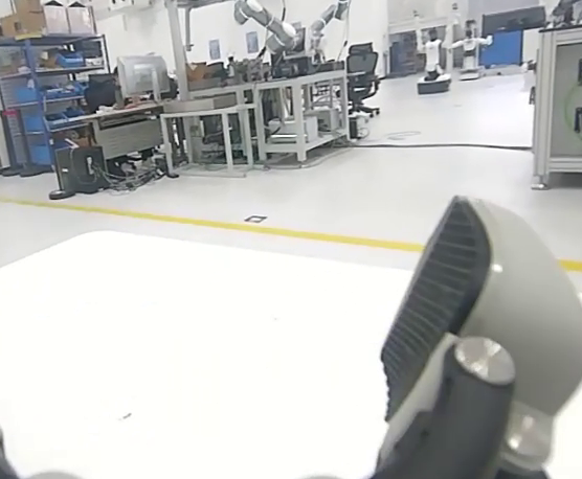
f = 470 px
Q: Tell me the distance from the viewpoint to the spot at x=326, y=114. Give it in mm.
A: Roughly 4675 mm.
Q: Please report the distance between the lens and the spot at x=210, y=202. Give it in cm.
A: Roughly 340.3 cm.
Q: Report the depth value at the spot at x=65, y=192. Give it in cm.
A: Roughly 385.4 cm.
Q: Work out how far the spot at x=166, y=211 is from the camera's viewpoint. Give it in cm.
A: Roughly 325.1 cm.
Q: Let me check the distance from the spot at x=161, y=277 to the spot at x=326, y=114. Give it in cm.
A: Roughly 423.6 cm.
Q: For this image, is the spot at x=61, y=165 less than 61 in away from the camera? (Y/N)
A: N.
